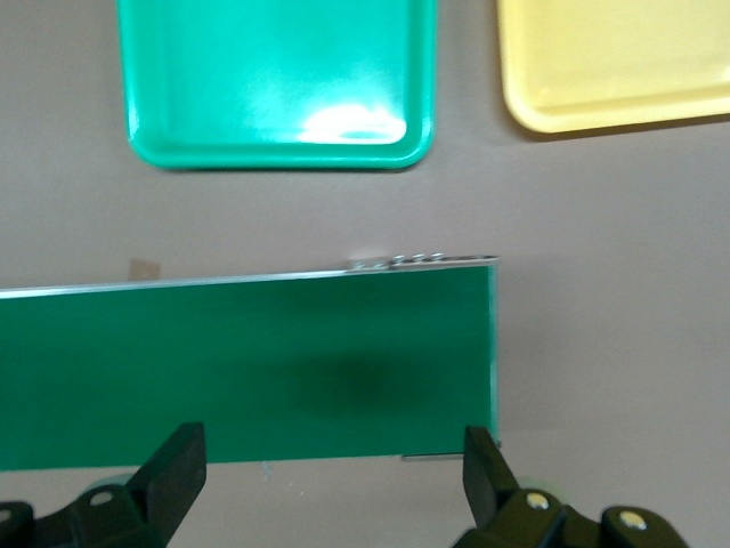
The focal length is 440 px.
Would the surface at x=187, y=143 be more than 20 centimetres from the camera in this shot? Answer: yes
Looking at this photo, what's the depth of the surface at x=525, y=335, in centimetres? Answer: About 40.7 centimetres.
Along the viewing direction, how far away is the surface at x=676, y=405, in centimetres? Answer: 41.3 centimetres or so.
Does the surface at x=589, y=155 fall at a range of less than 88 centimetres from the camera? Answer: yes
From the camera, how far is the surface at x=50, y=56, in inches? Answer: Its depth is about 14.9 inches.
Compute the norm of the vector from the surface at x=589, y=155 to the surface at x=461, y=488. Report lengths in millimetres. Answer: Looks like 333 millimetres.
